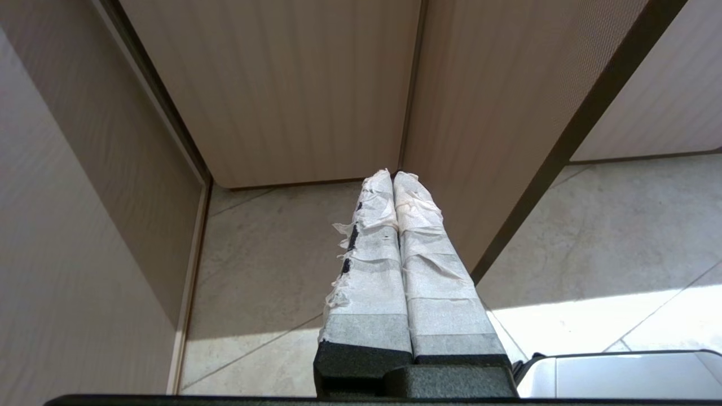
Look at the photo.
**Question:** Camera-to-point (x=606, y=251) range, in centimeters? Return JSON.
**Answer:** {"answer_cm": 82.7}

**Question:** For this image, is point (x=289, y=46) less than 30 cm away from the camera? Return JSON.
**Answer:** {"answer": false}

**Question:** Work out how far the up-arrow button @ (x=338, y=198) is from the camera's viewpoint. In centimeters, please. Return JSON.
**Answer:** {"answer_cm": null}

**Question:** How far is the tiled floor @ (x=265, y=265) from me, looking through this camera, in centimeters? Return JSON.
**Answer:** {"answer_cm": 80.0}

